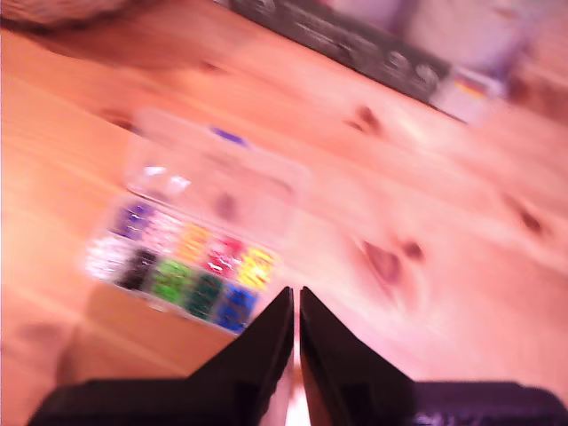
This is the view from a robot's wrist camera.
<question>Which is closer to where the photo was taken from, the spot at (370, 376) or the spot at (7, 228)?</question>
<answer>spot at (370, 376)</answer>
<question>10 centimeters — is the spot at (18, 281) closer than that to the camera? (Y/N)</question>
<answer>N</answer>
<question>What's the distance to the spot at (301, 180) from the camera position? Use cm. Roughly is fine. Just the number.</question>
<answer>33</answer>
